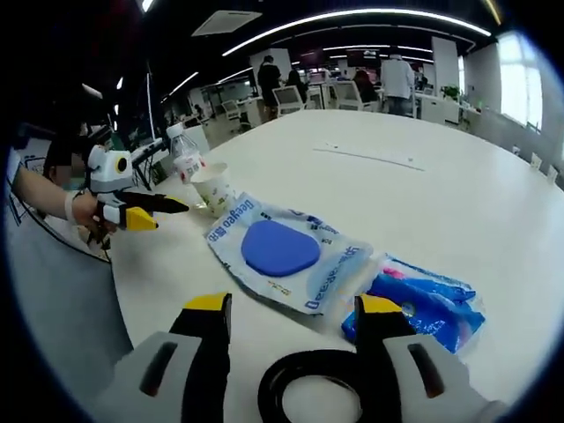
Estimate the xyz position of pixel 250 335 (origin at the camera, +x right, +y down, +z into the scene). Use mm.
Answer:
(-40, 123, 156)

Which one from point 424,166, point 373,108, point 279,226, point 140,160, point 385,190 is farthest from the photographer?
point 373,108

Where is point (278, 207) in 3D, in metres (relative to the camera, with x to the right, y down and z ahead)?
(-0.017, -0.010, 0.287)

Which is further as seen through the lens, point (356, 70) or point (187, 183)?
point (356, 70)

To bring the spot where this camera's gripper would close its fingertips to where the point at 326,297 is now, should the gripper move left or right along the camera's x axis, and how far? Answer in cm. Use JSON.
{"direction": "right", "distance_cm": 2.1}

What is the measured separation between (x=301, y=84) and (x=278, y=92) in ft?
1.324

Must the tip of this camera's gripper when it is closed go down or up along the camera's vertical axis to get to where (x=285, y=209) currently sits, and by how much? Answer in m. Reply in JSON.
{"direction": "up", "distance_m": 0.062}

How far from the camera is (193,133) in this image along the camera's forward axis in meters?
1.760

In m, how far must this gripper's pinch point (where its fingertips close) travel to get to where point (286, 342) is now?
0.072

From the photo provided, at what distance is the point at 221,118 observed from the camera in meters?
4.521

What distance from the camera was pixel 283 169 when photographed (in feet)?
1.362

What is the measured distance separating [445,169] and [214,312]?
49.3cm

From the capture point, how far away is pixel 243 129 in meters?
4.100

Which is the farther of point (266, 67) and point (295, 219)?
point (266, 67)

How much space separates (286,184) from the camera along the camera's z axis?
0.363m

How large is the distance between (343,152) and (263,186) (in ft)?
0.735

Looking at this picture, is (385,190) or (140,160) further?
(140,160)

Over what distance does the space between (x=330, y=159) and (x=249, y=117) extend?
4202 millimetres

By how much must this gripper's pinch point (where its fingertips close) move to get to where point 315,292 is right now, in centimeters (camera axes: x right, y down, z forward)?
(1.4, 2.1, 4.2)

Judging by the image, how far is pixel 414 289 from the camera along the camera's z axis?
4.94 inches

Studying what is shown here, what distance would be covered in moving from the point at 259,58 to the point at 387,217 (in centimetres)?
597.0

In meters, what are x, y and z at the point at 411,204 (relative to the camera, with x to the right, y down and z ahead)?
(0.197, -0.016, 0.257)

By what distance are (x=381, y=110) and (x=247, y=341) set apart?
316.2 cm

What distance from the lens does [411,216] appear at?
238 millimetres

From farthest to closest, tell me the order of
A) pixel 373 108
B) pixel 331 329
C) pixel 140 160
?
1. pixel 373 108
2. pixel 140 160
3. pixel 331 329

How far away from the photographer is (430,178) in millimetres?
300

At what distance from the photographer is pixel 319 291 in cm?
16.8
